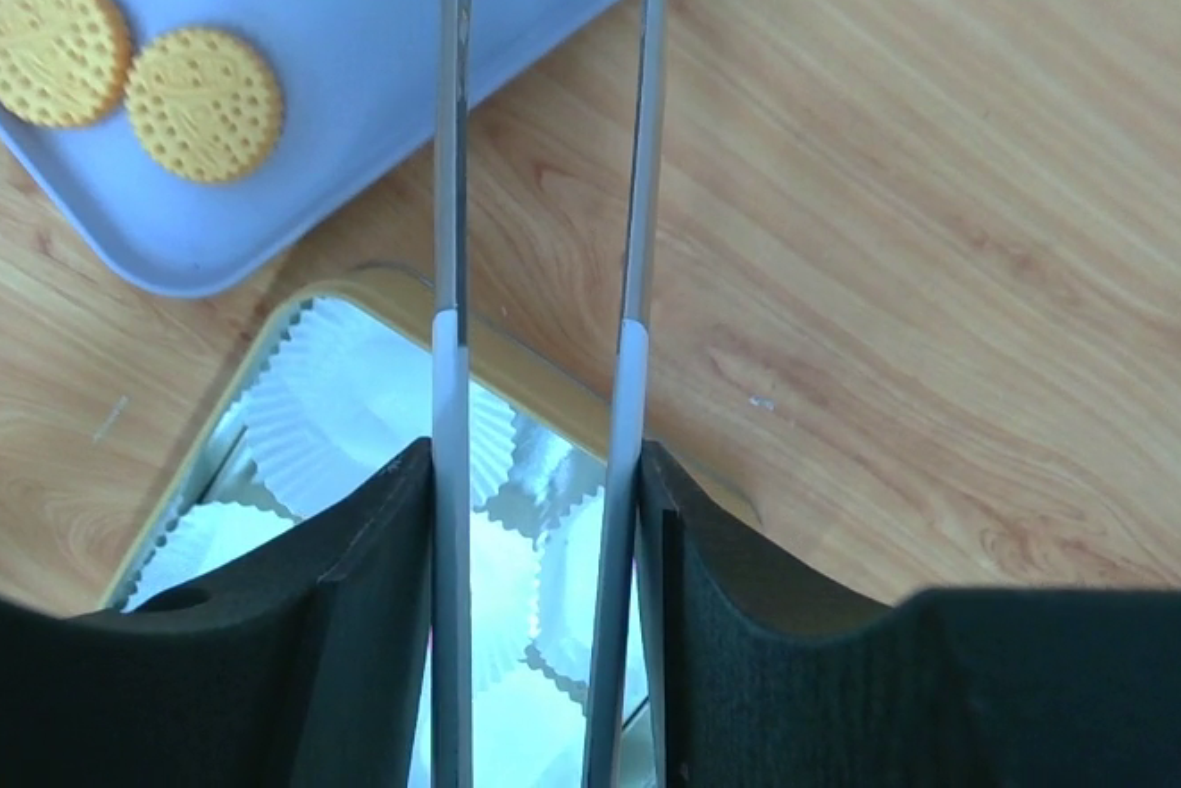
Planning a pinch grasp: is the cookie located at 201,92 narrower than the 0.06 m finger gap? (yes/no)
Yes.
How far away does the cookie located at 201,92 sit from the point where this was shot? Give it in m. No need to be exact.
0.24 m.
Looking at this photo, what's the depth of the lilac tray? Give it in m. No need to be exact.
0.24 m.
